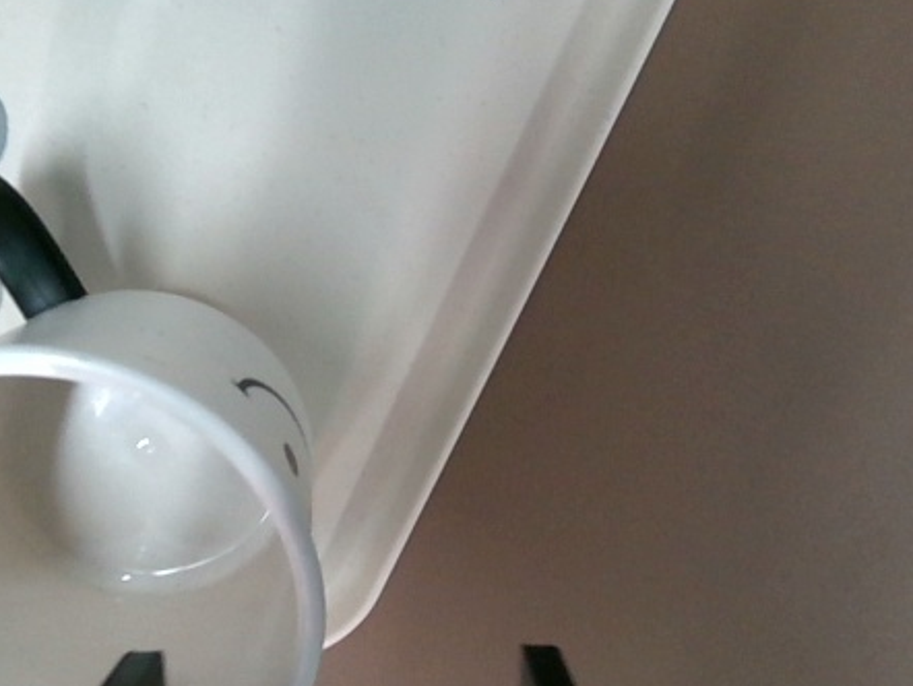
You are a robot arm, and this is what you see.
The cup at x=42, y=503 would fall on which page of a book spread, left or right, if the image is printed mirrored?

right

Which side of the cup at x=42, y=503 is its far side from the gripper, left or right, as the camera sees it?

left

